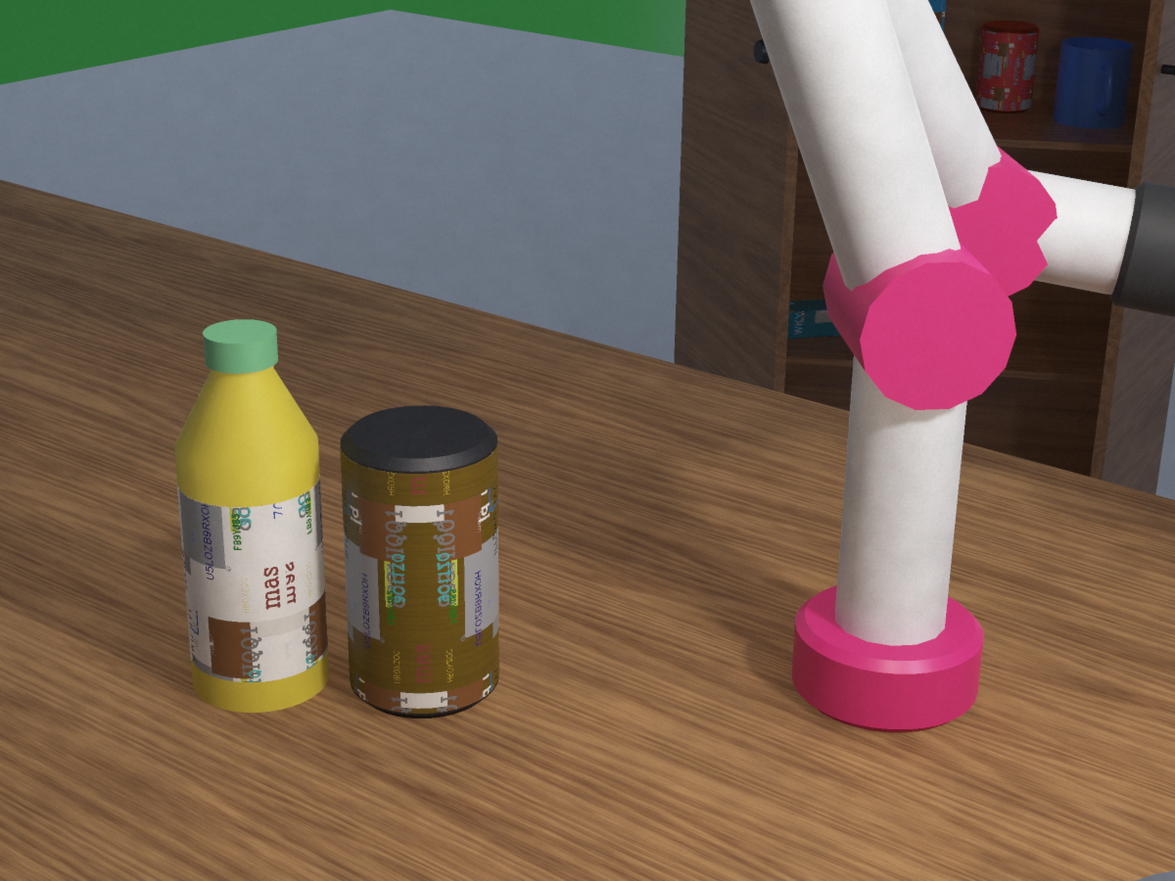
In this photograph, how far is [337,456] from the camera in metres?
1.067

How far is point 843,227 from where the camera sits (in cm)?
73.6

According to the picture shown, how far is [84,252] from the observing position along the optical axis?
141.9 centimetres

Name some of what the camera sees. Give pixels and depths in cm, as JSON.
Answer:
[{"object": "bottle", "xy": [252, 530], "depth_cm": 77.7}]

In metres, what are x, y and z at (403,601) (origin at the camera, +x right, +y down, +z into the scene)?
(-0.076, 0.067, 0.781)

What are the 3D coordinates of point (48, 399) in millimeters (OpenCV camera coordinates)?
(-328, -25, 1141)

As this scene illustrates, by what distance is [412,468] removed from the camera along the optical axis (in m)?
0.758

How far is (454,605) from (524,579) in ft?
0.476

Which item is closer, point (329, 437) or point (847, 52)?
point (847, 52)

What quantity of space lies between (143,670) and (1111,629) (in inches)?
17.74

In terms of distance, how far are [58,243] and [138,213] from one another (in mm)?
2846

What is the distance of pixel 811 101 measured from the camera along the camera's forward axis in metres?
0.711

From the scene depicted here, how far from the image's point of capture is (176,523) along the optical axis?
98.4 centimetres

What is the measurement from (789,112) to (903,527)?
17.9 centimetres

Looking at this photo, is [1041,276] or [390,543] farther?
[1041,276]

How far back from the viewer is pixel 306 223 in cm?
414.5

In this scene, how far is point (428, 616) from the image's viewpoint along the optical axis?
2.571 feet
